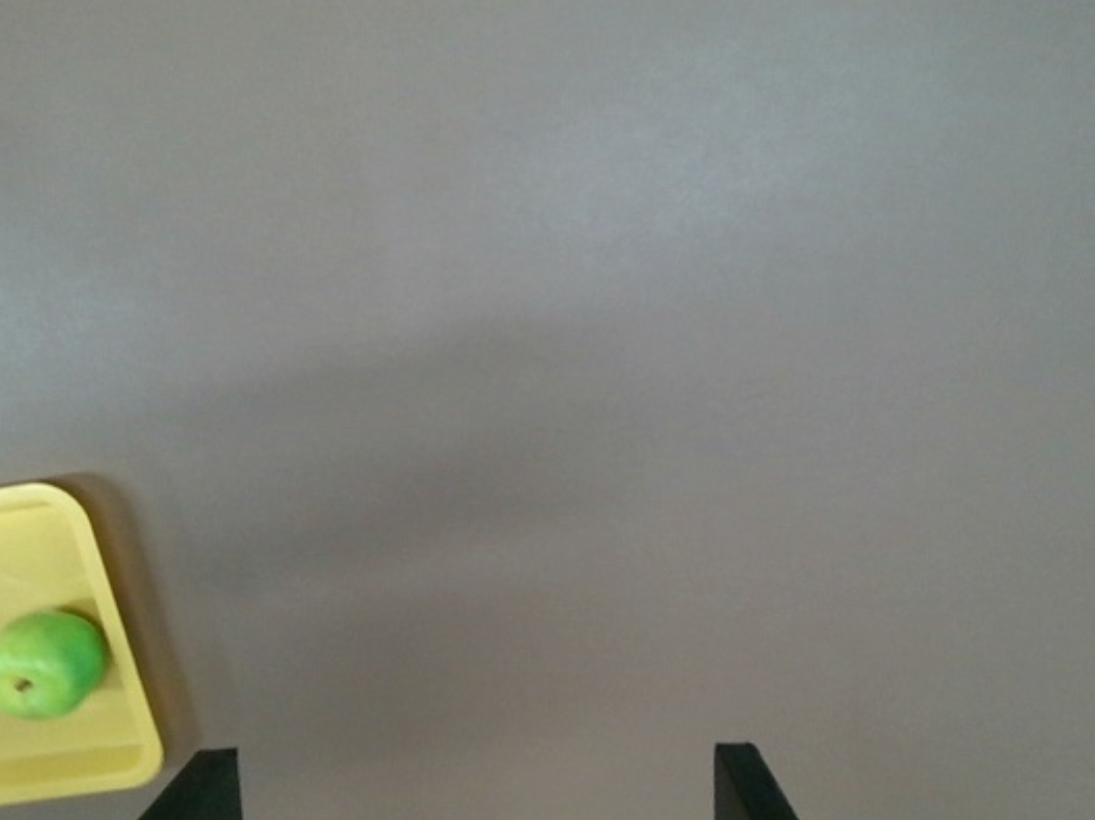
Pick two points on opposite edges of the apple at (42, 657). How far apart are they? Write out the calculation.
Actual span ≈ 7.7 cm
Endpoints: (42, 612), (42, 716)
Apparent span = 716 - 612 = 104 px
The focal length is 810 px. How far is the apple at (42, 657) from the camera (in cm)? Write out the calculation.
Distance = focal length × actual span / apparent span = 810 × 7.7 / 104 = 60.0 cm
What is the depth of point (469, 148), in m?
0.551
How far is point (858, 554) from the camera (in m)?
0.616
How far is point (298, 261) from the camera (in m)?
0.574
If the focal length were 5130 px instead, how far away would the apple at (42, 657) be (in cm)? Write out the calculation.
Distance = focal length × actual span / apparent span = 5130 × 7.7 / 104 = 379.8 cm
